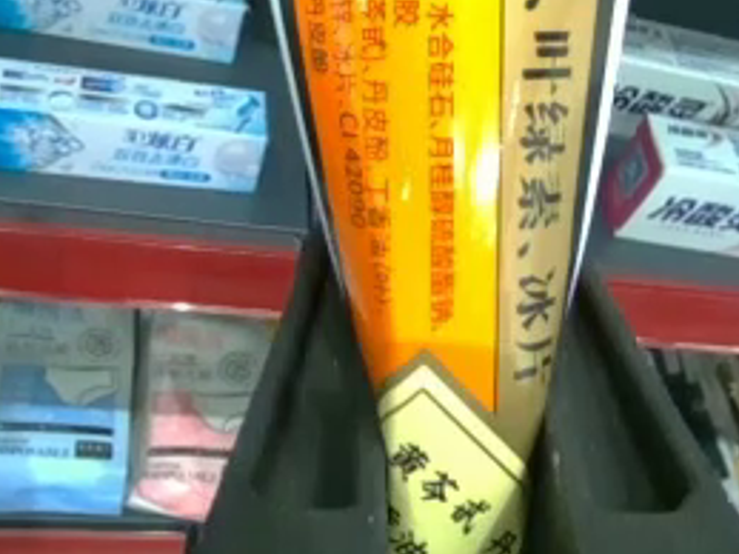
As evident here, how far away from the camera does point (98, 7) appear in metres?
0.490

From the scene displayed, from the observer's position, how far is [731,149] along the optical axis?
506mm

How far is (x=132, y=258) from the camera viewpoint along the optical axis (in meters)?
0.442

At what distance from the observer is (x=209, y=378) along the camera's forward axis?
828mm

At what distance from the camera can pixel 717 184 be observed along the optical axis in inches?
19.47

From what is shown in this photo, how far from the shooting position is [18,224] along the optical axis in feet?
1.395

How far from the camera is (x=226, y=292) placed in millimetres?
464

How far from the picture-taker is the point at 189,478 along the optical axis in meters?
0.776

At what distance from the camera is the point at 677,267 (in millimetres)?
526
